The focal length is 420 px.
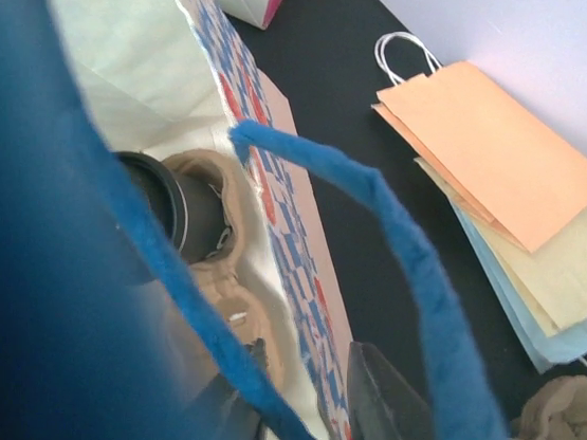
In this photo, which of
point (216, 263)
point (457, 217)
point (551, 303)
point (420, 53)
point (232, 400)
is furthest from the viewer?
point (420, 53)

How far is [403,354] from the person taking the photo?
44.1 centimetres

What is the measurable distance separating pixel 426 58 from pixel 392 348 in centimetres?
42.7

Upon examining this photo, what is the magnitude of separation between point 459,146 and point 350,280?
224mm

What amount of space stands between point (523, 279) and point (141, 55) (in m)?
0.445

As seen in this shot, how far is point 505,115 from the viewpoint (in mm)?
567

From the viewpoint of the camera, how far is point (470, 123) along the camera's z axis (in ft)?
1.779

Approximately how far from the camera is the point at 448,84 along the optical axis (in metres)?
0.576

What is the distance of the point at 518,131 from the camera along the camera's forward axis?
1.817ft

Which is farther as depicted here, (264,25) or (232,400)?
(264,25)

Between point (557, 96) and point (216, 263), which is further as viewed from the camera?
point (557, 96)

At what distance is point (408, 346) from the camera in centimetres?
44.6

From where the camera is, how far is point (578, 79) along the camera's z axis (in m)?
0.525

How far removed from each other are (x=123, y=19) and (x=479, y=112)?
1.598 ft

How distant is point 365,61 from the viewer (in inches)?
23.34

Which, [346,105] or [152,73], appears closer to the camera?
[152,73]

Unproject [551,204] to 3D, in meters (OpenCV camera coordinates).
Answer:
(0.311, -0.018, 0.492)

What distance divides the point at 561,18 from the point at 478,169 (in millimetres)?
215

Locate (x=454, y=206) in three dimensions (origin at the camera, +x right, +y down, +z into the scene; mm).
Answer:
(205, -17, 527)

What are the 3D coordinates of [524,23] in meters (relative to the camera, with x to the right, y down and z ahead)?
(0.304, -0.258, 0.537)

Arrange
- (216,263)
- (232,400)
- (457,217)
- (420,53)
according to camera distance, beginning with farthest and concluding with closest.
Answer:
(420,53) → (457,217) → (216,263) → (232,400)

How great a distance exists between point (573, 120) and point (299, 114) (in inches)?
14.74

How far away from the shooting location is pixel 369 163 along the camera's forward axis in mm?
526
